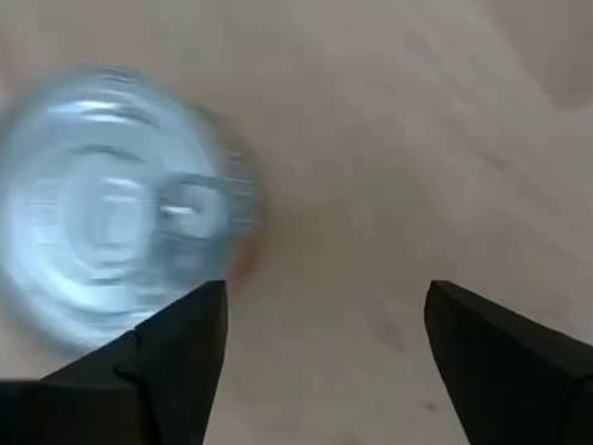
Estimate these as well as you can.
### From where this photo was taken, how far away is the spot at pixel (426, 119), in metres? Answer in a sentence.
From the viewpoint of this photo, the spot at pixel (426, 119) is 0.125 metres away.

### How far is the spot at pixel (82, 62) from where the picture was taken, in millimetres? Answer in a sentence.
Along the camera's viewing axis, the spot at pixel (82, 62) is 149 millimetres out.

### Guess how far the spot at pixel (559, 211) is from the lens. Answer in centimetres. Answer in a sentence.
Looking through the camera, the spot at pixel (559, 211) is about 12.0 centimetres away.

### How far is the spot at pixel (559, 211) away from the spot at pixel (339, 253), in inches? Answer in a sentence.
The spot at pixel (339, 253) lies at a distance from the spot at pixel (559, 211) of about 2.5 inches.

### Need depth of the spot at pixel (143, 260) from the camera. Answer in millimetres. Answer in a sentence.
From the viewpoint of this photo, the spot at pixel (143, 260) is 116 millimetres away.

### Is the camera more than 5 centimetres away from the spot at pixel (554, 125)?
yes

